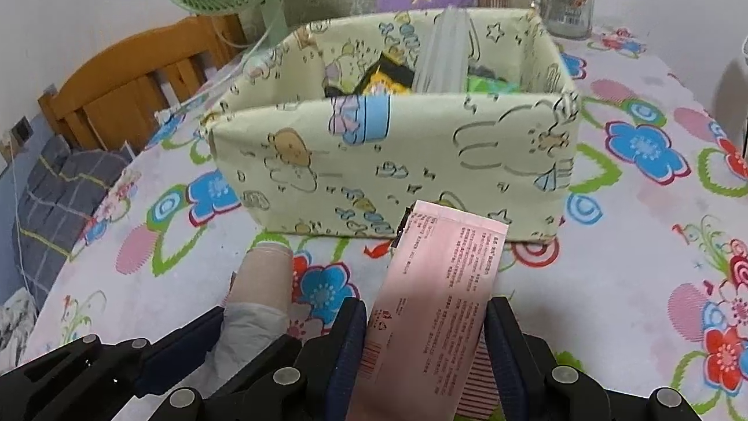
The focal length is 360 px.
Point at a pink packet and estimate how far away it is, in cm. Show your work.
Pixel: (428, 310)
Opposite edges: (370, 315), (476, 344)
Size in the image = √((476 − 370)² + (344 − 315)²) = 110 px
Actual size ≈ 3.7 cm
Depth = focal length × actual size / size in the image = 360 × 3.7 / 110 = 12.1 cm
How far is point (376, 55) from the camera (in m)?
0.268
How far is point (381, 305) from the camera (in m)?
0.120
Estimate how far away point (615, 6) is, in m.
0.484
